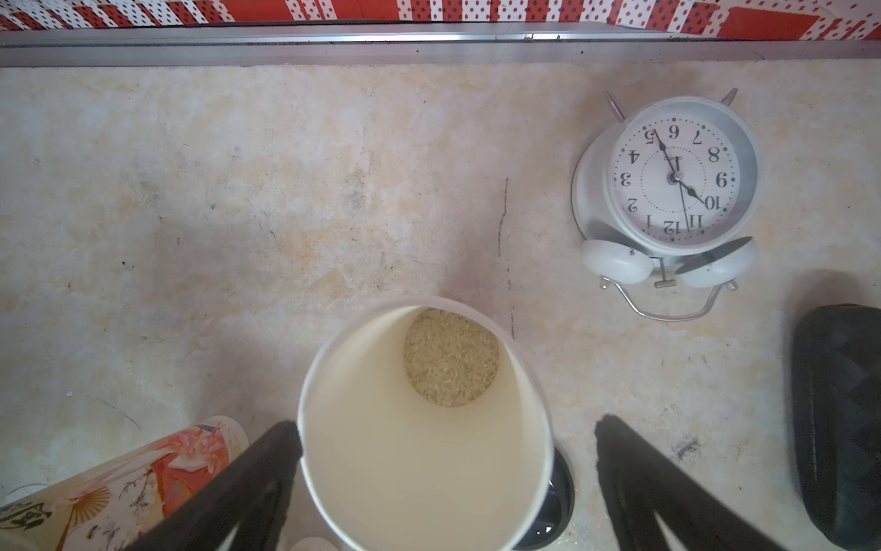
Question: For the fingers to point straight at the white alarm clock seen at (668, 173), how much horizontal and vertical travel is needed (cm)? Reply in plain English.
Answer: 15.8 centimetres right and 4.8 centimetres up, then it's aligned.

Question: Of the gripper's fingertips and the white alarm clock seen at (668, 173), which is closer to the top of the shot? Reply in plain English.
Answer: The white alarm clock seen at (668, 173) is closer to the top edge than the gripper's fingertips.

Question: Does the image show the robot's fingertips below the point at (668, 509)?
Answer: No.

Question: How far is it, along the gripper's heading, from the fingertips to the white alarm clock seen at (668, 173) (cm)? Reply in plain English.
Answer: About 16.4 centimetres, forward only.

